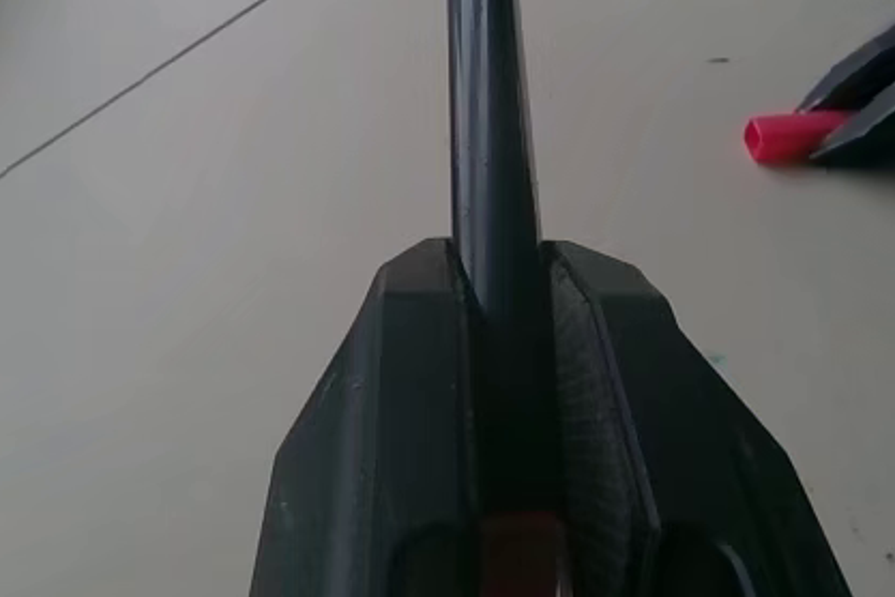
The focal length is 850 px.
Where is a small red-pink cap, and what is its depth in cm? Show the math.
Location: (784, 138)
Opposite edges: (746, 142), (829, 135)
Size in the image = √((829 - 746)² + (142 - 135)²) = 83 px
Physical size ≈ 2.2 cm
Depth = focal length × physical size / size in the image = 850 × 2.2 / 83 = 22.5 cm
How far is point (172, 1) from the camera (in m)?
0.30
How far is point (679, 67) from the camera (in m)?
0.26
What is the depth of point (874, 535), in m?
0.17
